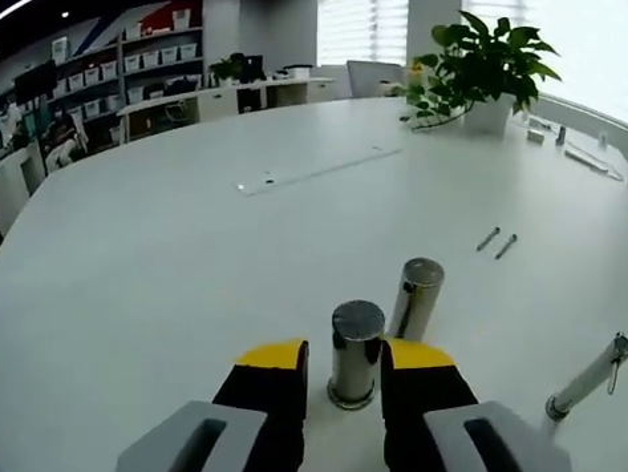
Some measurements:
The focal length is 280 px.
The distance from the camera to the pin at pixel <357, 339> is 9.3cm.
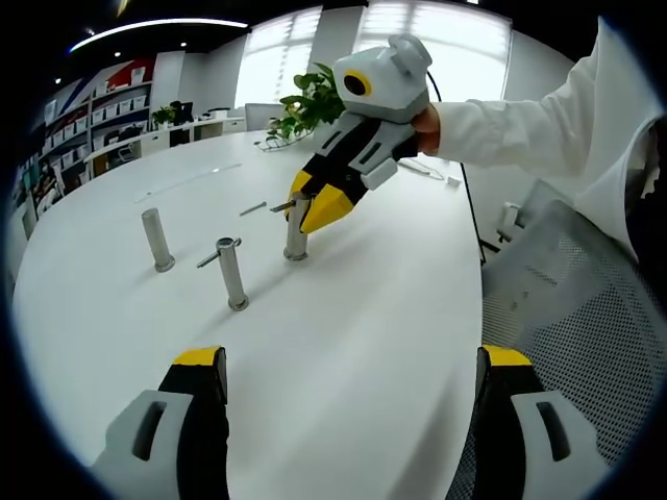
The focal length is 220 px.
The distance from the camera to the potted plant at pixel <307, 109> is 66.6cm.
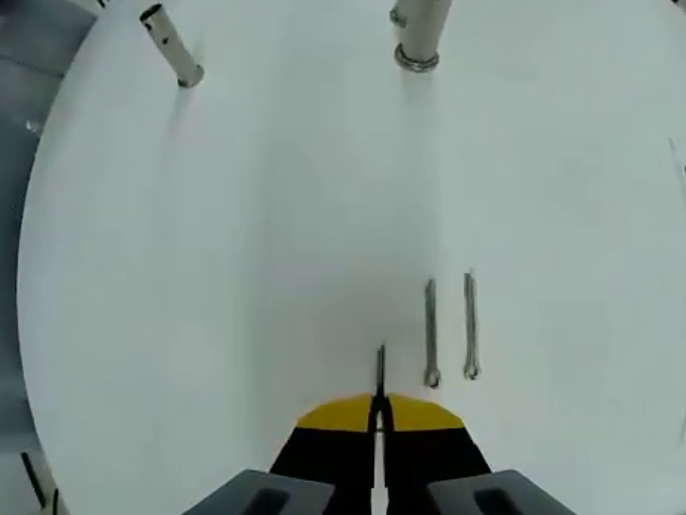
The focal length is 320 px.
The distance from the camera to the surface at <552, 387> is 13.5cm.
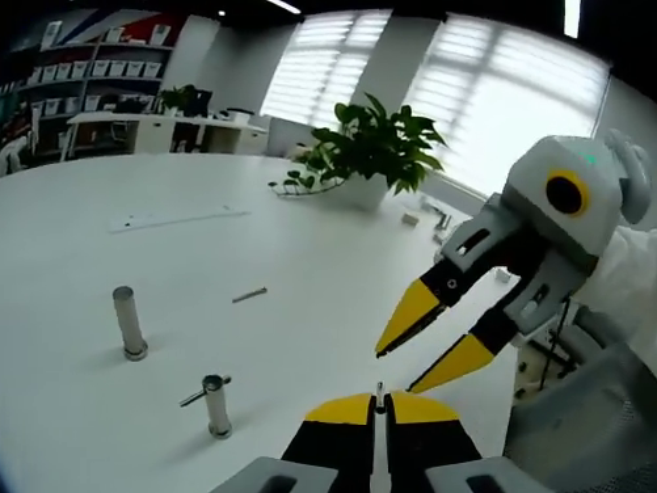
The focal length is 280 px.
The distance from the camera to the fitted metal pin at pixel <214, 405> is 14.4cm.
